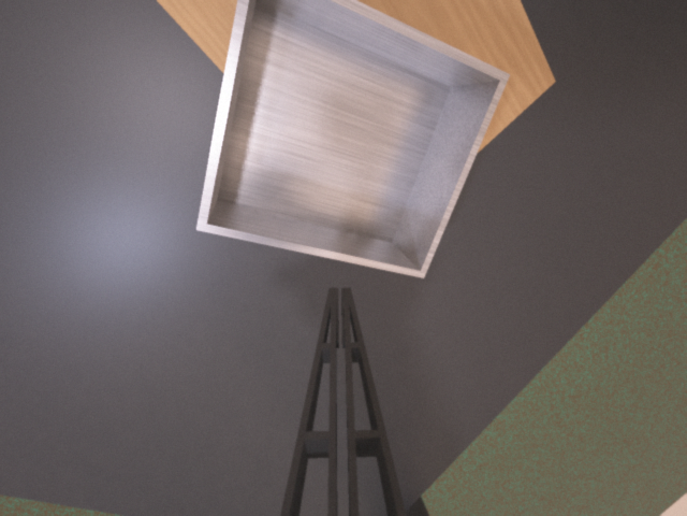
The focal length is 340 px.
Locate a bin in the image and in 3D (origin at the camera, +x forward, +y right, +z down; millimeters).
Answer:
(344, 133), at (282, 0, -102)

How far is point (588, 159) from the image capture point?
35.2 centimetres

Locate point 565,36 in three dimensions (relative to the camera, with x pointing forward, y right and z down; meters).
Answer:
(0.297, 0.193, -0.193)

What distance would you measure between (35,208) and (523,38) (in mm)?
411

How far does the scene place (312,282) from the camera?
334 millimetres

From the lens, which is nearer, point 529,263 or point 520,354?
point 529,263

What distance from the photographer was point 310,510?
46.8 centimetres

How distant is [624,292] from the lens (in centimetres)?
180.9

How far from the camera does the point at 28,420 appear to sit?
0.321m

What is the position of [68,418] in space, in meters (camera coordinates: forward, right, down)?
(0.330, -0.266, 0.155)

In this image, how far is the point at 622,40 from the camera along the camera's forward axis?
0.311 metres

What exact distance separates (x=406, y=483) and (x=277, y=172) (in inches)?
18.57

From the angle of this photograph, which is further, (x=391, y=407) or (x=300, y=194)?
(x=391, y=407)

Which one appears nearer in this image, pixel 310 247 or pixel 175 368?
pixel 310 247

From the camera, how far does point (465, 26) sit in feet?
0.901

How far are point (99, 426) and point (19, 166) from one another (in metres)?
0.253

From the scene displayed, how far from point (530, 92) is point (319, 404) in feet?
1.265

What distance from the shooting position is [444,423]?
46.2 centimetres
